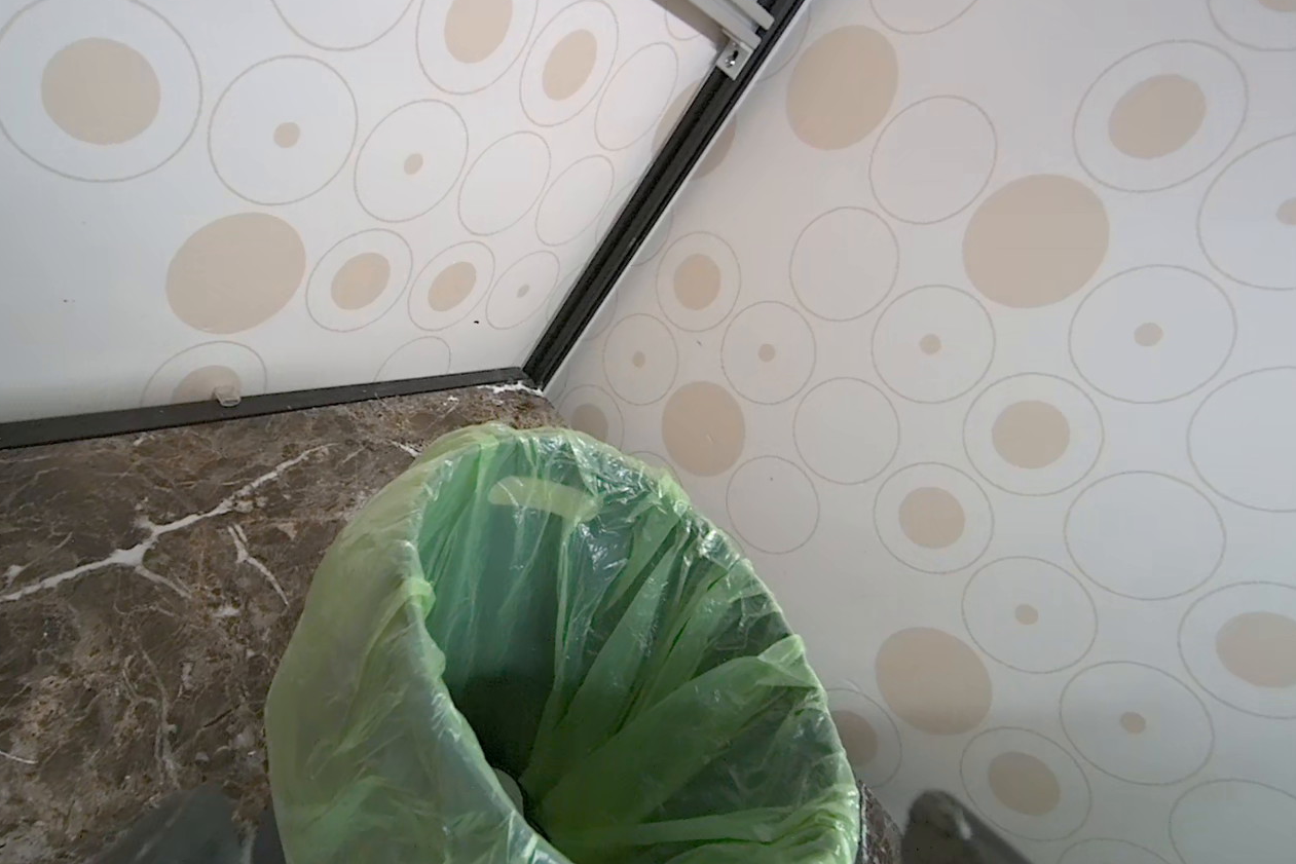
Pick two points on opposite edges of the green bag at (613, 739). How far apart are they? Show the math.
Physical span ≈ 21.9 cm
Endpoints: (267, 739), (837, 739)
Apparent span = 837 - 267 = 570 px
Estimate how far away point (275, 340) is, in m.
0.595
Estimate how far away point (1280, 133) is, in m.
0.504
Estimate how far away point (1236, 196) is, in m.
0.521
